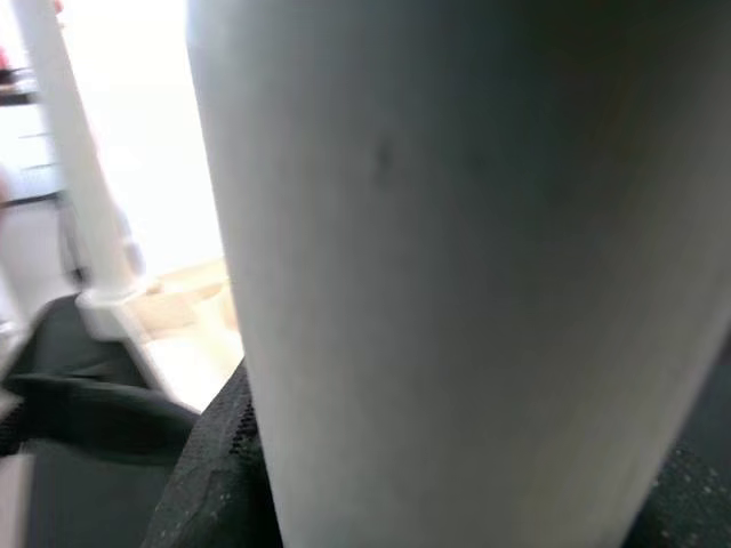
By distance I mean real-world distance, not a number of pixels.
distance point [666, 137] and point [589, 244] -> about 11mm
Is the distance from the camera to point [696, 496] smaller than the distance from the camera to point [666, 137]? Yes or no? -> no
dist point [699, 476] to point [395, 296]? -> about 53mm
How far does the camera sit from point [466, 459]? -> about 55mm
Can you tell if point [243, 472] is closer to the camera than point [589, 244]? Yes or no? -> no
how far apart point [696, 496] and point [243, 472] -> about 62mm
